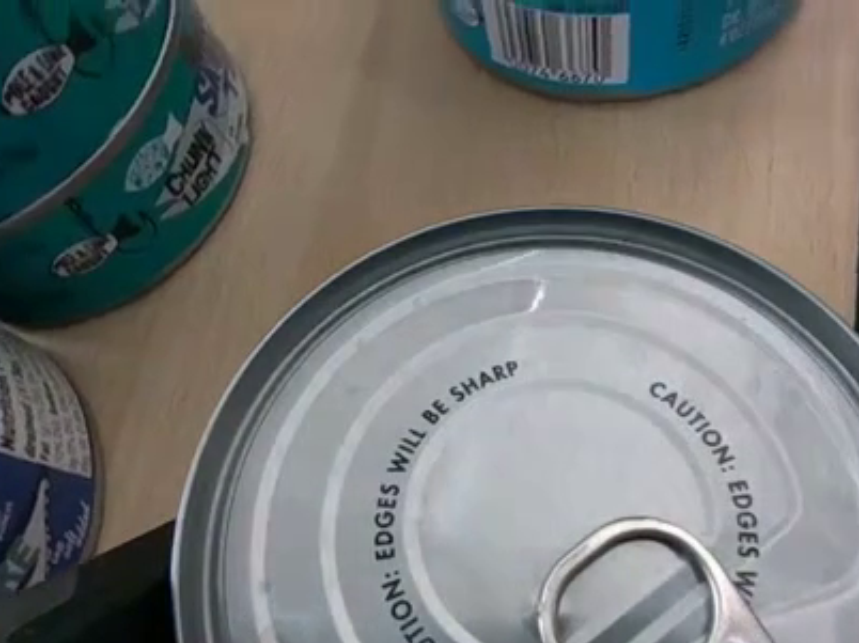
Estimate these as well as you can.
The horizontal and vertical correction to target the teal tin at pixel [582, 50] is 0.009 meters to the right and 0.072 meters up.
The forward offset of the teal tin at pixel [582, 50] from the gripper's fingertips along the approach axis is 0.055 meters.
